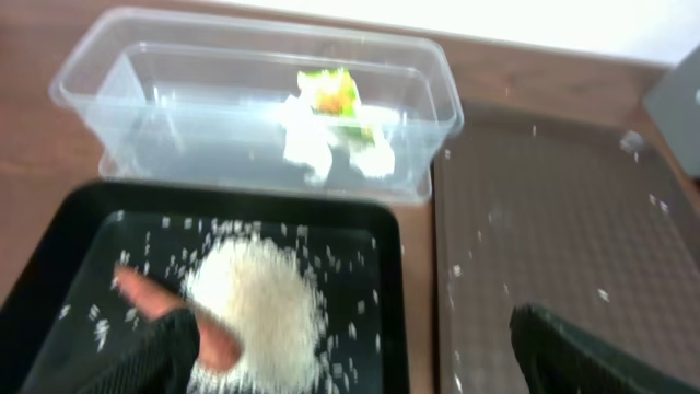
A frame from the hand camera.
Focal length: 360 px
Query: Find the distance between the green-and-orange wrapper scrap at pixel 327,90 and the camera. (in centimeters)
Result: 37.3cm.
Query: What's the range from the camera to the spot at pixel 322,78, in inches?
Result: 14.9in.
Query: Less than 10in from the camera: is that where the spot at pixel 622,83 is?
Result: No.
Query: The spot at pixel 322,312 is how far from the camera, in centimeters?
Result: 29.5cm.
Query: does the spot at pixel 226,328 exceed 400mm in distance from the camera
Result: No.
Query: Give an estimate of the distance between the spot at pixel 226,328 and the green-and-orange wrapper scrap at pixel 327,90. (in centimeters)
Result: 24.7cm.
